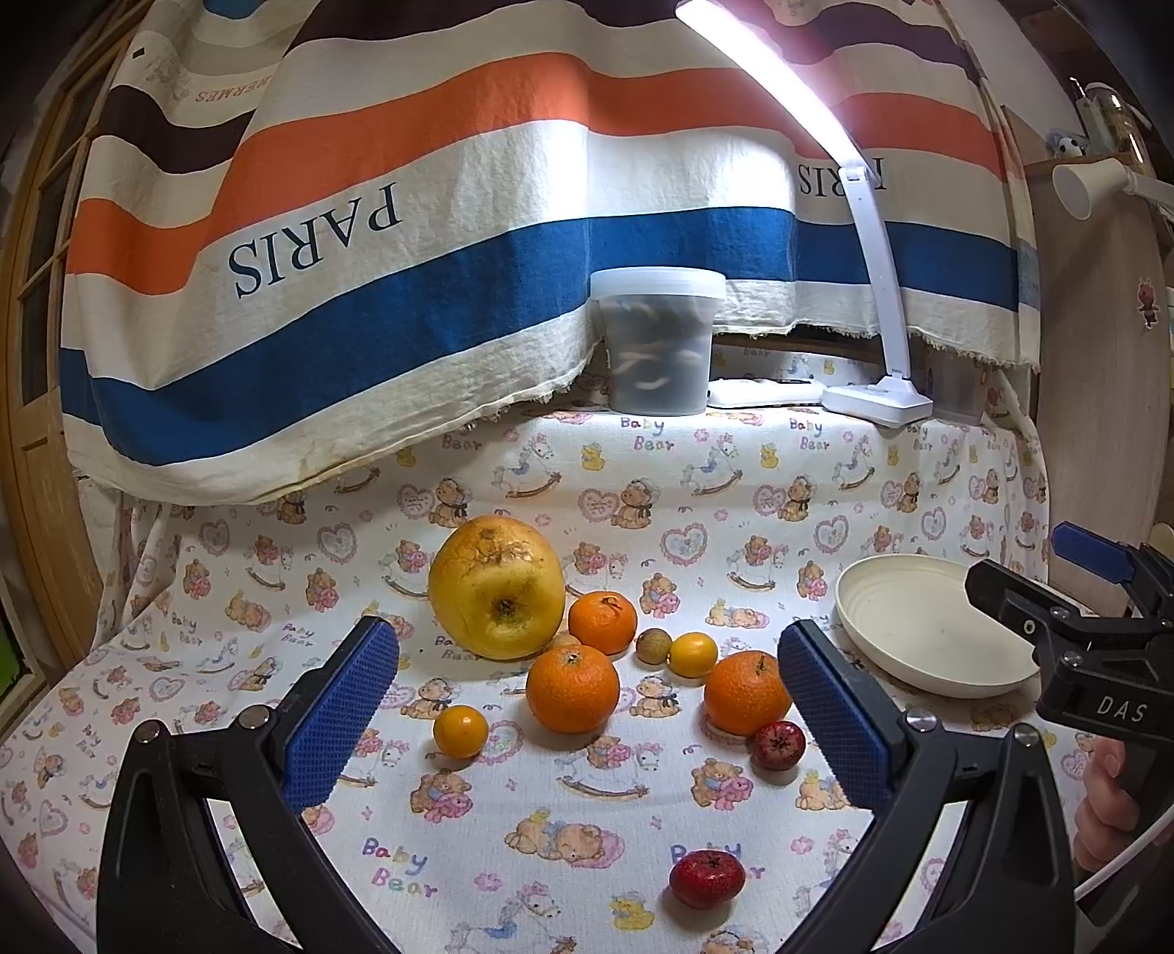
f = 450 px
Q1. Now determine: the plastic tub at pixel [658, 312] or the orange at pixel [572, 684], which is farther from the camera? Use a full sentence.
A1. From the camera's viewpoint, the farther of the plastic tub at pixel [658, 312] and the orange at pixel [572, 684] is the plastic tub.

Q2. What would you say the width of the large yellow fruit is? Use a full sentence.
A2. For the large yellow fruit, the width is 0.082 m.

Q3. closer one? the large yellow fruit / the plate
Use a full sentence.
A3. Of the plate and the large yellow fruit, the one nearer the lens is the large yellow fruit.

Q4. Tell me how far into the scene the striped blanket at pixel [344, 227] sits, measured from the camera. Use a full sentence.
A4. The distance from the camera to the striped blanket comes out to 0.223 m.

